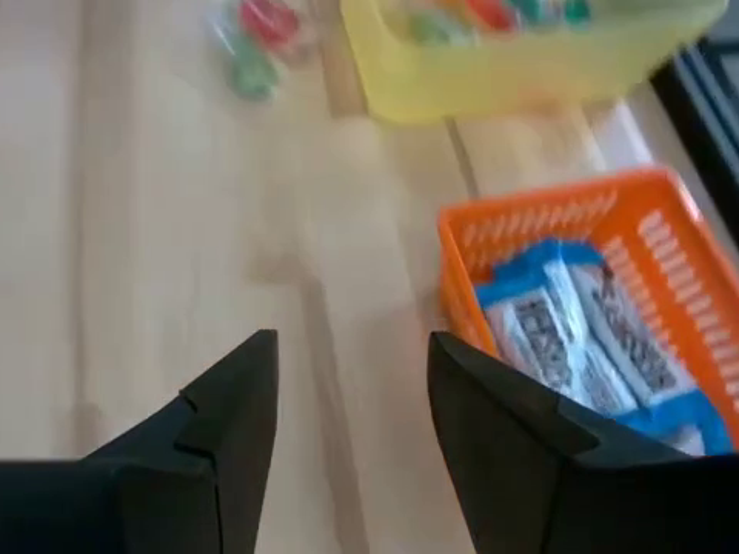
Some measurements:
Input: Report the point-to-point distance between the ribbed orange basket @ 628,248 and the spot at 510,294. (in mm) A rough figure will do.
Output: 68 mm
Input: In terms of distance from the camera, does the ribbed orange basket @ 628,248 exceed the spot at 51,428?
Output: yes
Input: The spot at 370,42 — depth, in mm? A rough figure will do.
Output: 267 mm
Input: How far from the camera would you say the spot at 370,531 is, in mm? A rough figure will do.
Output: 210 mm
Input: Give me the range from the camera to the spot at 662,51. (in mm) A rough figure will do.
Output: 285 mm
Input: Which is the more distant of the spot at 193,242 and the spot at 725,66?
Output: the spot at 725,66
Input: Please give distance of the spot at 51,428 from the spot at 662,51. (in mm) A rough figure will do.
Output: 359 mm
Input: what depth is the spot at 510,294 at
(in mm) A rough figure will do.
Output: 233 mm
